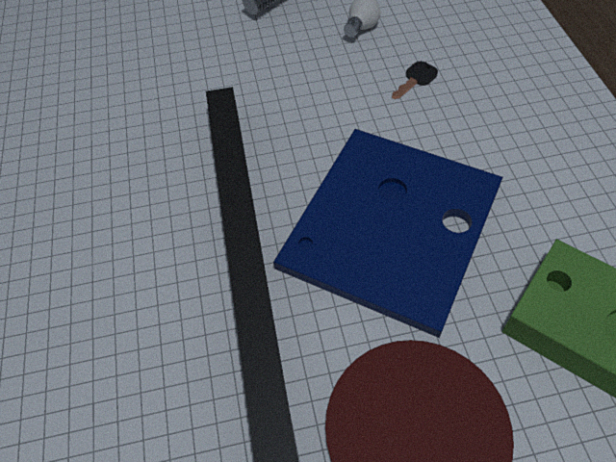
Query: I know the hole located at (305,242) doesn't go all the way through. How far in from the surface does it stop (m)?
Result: 0.003
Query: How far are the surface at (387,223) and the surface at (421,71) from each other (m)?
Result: 0.151
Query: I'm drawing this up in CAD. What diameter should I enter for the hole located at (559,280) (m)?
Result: 0.013
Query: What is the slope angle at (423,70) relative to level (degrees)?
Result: 3
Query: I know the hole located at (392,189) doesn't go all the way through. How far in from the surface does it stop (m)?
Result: 0.005
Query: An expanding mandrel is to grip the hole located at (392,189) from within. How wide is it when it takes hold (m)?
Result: 0.019
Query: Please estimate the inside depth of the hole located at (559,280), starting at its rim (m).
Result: 0.012
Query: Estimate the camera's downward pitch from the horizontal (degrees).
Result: 56
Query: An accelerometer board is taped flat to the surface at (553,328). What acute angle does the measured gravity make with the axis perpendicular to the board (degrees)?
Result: 0
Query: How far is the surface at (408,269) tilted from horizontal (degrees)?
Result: 0
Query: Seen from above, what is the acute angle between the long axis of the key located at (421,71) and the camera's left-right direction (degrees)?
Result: 47
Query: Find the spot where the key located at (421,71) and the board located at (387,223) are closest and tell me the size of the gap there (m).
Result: 0.047
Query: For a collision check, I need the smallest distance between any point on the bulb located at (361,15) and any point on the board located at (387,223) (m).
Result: 0.100
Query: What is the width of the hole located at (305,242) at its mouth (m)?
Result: 0.009
